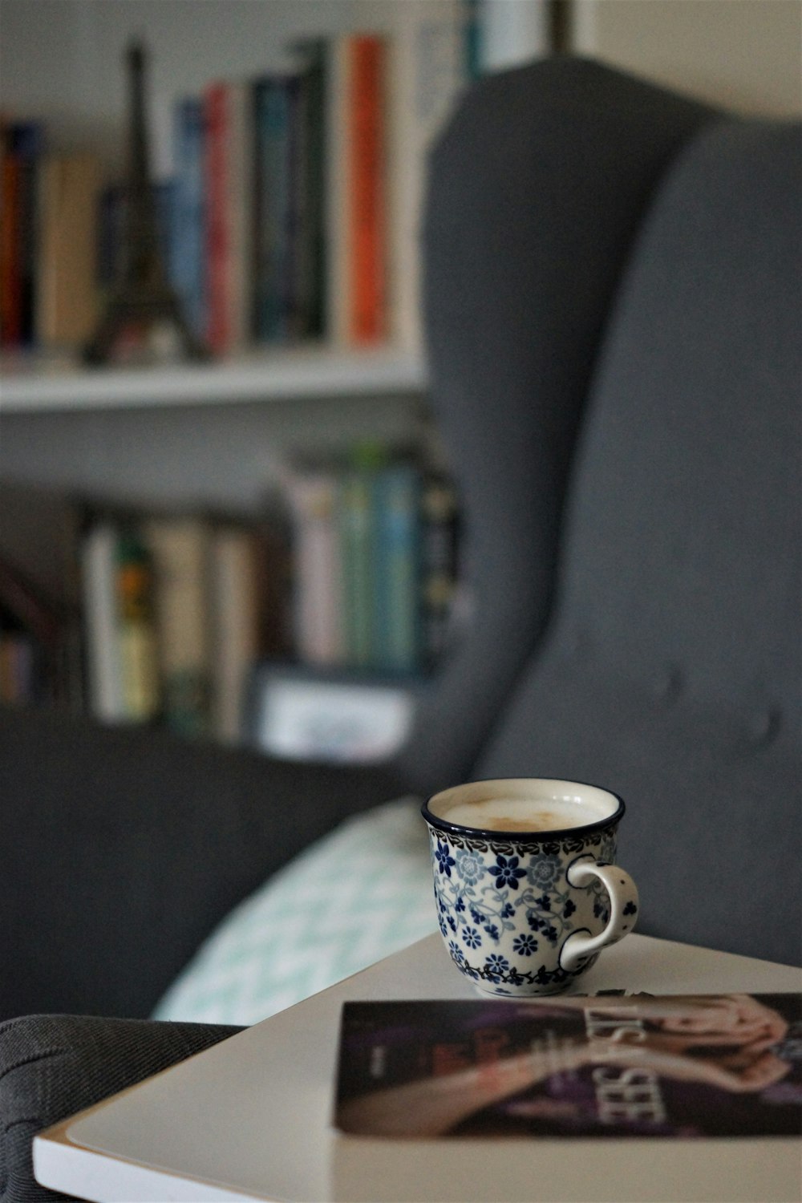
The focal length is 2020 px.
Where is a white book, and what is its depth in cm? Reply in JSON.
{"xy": [231, 625], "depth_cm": 176.8}
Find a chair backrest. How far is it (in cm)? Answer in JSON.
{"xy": [524, 346], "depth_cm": 117.7}
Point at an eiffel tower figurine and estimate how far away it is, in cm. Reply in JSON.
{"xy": [142, 265], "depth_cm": 167.8}
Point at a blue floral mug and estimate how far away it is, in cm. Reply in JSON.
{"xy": [527, 880], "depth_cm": 77.1}
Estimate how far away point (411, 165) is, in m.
1.563
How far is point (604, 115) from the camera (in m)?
1.158
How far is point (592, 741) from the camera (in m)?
1.069
